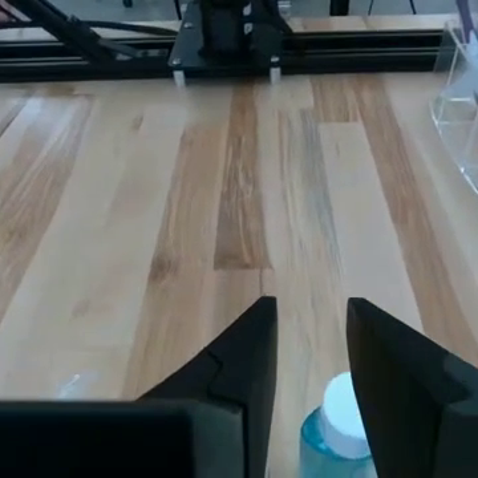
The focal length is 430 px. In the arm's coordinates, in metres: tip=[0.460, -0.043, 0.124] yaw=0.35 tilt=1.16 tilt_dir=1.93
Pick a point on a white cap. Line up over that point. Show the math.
White cap: pixel (340, 422)
Spot straight below the gripper: (304, 428)
Gap right in the picture ≈ 0.010 m
Gap up in the picture ≈ -0.008 m
Picture right, in the arm's axes = (cos(yaw), sin(yaw)) = (cos(0.35), sin(0.35)) = (0.939, 0.343)
Picture up, in the arm's axes = (-sin(yaw), cos(yaw)) = (-0.343, 0.939)
Move = gap right * picture right + gap up * picture up = 0.010 * (0.939, 0.343) + (-0.008) * (-0.343, 0.939) = (0.012, -0.004) m
Goal = tip + move = (0.460, -0.043) + (0.012, -0.004) = (0.472, -0.047) m
Distance to move = sqrt(0.012^2 + (-0.004)^2) = 0.013 m
Lined up to begin with (within 0.02 m)? 0.013 < 0.02, so yes
